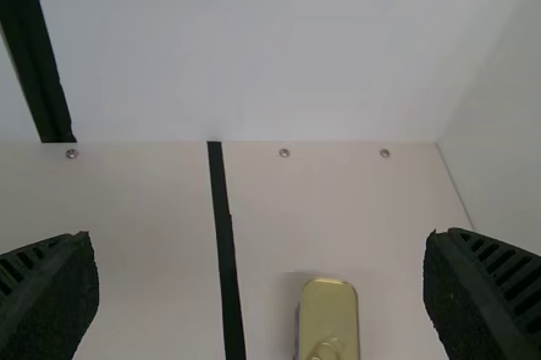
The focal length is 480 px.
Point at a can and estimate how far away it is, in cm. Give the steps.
Pixel: (327, 310)
Edge pixels: (296, 336), (358, 336)
Apparent size = 358 - 296 = 62 px
Actual size ~ 5.8 cm
Distance from the camera = focal length * actual size / apparent size = 480 * 5.8 / 62 = 44.9 cm
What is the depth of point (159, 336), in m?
0.456
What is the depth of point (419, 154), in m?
0.670
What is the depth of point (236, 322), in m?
0.479
